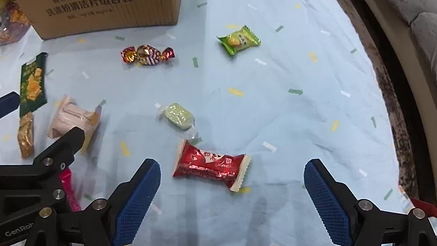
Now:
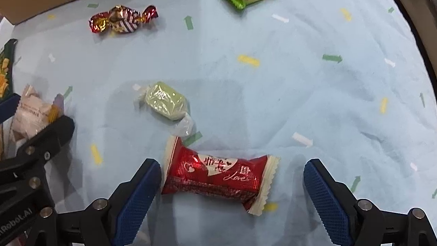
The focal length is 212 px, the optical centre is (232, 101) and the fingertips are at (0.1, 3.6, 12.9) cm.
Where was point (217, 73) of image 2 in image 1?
[214, 99]
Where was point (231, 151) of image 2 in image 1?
[220, 151]
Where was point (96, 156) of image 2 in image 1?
[125, 150]
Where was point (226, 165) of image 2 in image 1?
[217, 157]
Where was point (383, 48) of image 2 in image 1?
[341, 83]
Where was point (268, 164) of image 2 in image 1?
[244, 159]
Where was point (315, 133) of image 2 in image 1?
[279, 143]
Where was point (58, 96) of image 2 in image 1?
[98, 107]
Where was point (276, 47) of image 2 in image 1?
[256, 83]
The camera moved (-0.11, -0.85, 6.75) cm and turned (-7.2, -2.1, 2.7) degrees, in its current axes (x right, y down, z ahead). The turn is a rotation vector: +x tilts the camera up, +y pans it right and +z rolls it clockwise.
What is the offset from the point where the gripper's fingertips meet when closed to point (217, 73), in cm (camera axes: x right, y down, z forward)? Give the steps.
Match in image 1: (214, 99)
Lens distortion: small
With the camera's turn undone = (214, 99) rotated by (7.2, 2.1, -2.7) degrees = (221, 73)
Parallax in x = 221 − 217 = 4 px, too small to triangulate
Estimated depth ≈ 13.9 cm
Right of the camera = (x − centre x) × depth ÷ focal length = (217 − 232) × 13.9 ÷ 212 = -1.0 cm
Down from the camera = (y − centre y) × depth ÷ focal length = (73 − 101) × 13.9 ÷ 212 = -1.8 cm
Offset = (right, down, depth) − fingertips = (-1.0, -1.8, 13.9) − (0.1, 3.6, 12.9) = (-1.1, -5.4, 1.0) cm
If I closed now, would that point be between the fingertips? no
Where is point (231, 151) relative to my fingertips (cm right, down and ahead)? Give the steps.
Match in image 1: (220, 151)
Lens distortion: small
With the camera's turn undone = (220, 151) rotated by (7.2, 2.1, -2.7) degrees = (230, 124)
Parallax in y = 124 − 151 = -27 px
Pixels from centre = 124 − 101 = 23 px
Depth = (focal length × move down − pixels from centre × move ahead) ÷ parallax = (212 × (-0.85) − 23 × 6.75) ÷ (-27) = (-180.2 − 155.25) ÷ (-27) = -335.45 ÷ (-27) = 12.4 cm
Right of the camera = (x − centre x) × depth ÷ focal length = (231 − 232) × 12.4 ÷ 212 = -0.1 cm
Down from the camera = (y − centre y) × depth ÷ focal length = (151 − 101) × 12.4 ÷ 212 = 2.9 cm
Offset = (right, down, depth) − fingertips = (-0.1, 2.9, 12.4) − (0.1, 3.6, 12.9) = (-0.2, -0.7, -0.5) cm
If I closed now, would that point be between the fingertips? yes
